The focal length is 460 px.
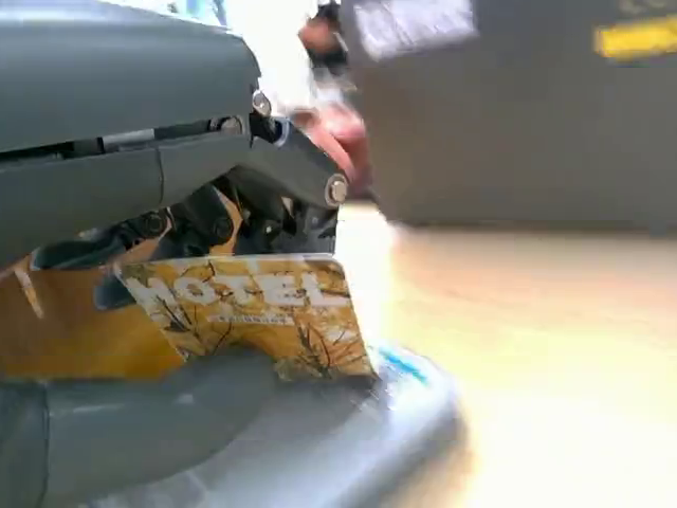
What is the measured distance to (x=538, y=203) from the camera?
11.61 inches

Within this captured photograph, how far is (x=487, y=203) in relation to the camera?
1.018ft

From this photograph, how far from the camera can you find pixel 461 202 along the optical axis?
0.318 m

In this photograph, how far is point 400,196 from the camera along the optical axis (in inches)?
13.28

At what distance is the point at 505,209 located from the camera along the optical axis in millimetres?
307

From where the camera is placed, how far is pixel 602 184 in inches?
10.68

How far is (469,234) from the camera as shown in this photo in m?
0.311

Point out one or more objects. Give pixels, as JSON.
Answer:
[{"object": "yellow-gold card", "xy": [256, 311]}]

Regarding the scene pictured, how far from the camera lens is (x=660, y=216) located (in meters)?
0.269
